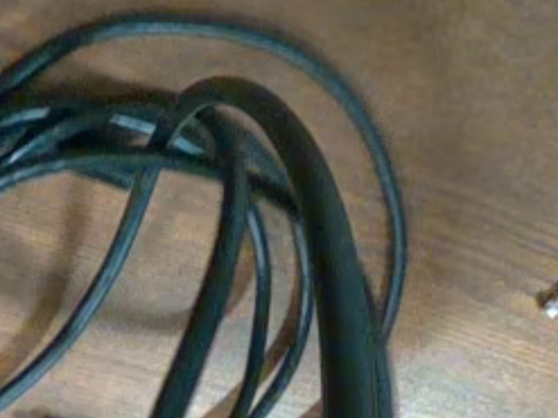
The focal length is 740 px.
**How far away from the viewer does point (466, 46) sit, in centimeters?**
Roughly 27.3 cm

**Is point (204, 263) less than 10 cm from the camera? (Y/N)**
N

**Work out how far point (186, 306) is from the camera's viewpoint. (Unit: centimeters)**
Roughly 25.5 cm

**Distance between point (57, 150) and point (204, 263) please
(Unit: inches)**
Roughly 2.4 in

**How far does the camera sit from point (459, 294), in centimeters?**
Roughly 29.4 cm

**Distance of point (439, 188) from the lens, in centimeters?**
Roughly 28.1 cm

